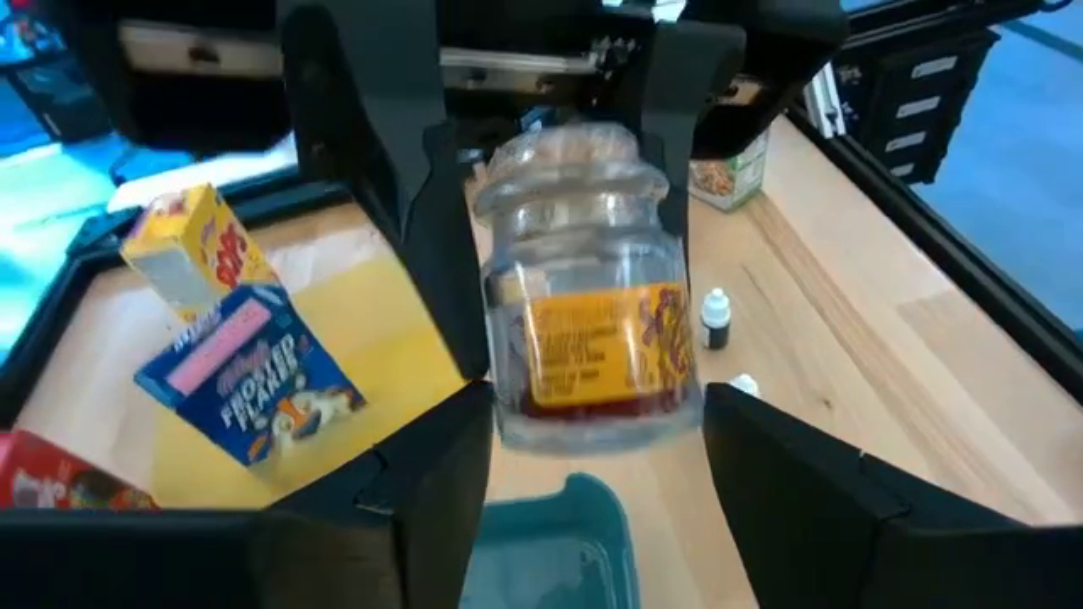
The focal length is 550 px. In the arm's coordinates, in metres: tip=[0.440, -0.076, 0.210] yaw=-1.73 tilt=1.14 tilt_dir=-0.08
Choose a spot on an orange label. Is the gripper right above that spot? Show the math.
Orange label: at (606, 337)
Spot straight below the gripper: (597, 405)
Gap right in the picture ≈ 0.005 m
Gap up in the picture ≈ 0.002 m
Picture right, in the arm's axes = (cos(yaw), sin(yaw)) = (cos(-1.73), sin(-1.73)) = (-0.159, -0.987)
Picture up, in the arm's axes = (-sin(yaw), cos(yaw)) = (0.987, -0.159)
Move = gap right × picture right + gap up × picture up = 0.005 × (-0.159, -0.987) + 0.002 × (0.987, -0.159) = (0.001, -0.005) m
New position = tip + move = (0.440, -0.076) + (0.001, -0.005) = (0.441, -0.081) m
Distance to move = √(0.001² + (-0.005)²) = 0.005 m
Lined up (within 0.02 m)? 0.005 < 0.02, so yes
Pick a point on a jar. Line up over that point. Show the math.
Jar: at (584, 279)
Spot straight below the gripper: (597, 405)
Gap right in the picture ≈ 0.001 m
Gap up in the picture ≈ 0.010 m
Picture right, in the arm's axes = (cos(yaw), sin(yaw)) = (cos(-1.73), sin(-1.73)) = (-0.159, -0.987)
Picture up, in the arm's axes = (-sin(yaw), cos(yaw)) = (0.987, -0.159)
Move = gap right × picture right + gap up × picture up = 0.001 × (-0.159, -0.987) + 0.010 × (0.987, -0.159) = (0.010, -0.003) m
New position = tip + move = (0.440, -0.076) + (0.010, -0.003) = (0.450, -0.079) m
Distance to move = √(0.010² + (-0.003)²) = 0.010 m
Lined up before moving (within 0.02 m)? 0.010 < 0.02, so yes
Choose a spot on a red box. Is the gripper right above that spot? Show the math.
Red box: at (46, 479)
Spot straight below the gripper: (597, 405)
Gap right in the picture ≈ -0.281 m
Gap up in the picture ≈ 0.066 m (as if seen from straight overhead; perspective puts the point's pixel below the landing spot)
Picture right, in the arm's axes = (cos(yaw), sin(yaw)) = (cos(-1.73), sin(-1.73)) = (-0.159, -0.987)
Picture up, in the arm's axes = (-sin(yaw), cos(yaw)) = (0.987, -0.159)
Move = gap right × picture right + gap up × picture up = -0.281 × (-0.159, -0.987) + 0.066 × (0.987, -0.159) = (0.110, 0.267) m
New position = tip + move = (0.440, -0.076) + (0.110, 0.267) = (0.550, 0.191) m
Distance to move = √(0.110² + 0.267²) = 0.289 m
Lined up (within 0.02 m)? 0.289 ≥ 0.02, so no
